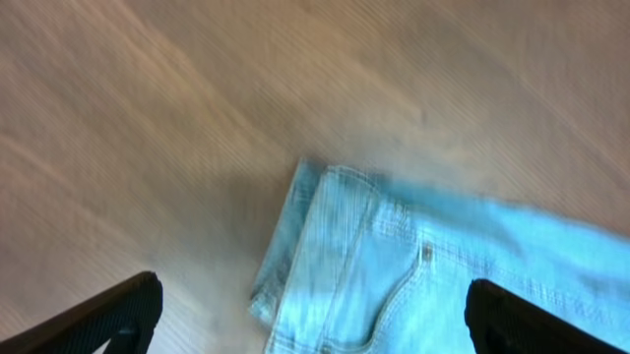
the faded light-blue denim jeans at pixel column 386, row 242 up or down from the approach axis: down
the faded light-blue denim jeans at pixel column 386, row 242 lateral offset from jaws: right 6.8 centimetres
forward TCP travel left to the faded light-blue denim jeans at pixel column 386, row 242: 17.9 centimetres
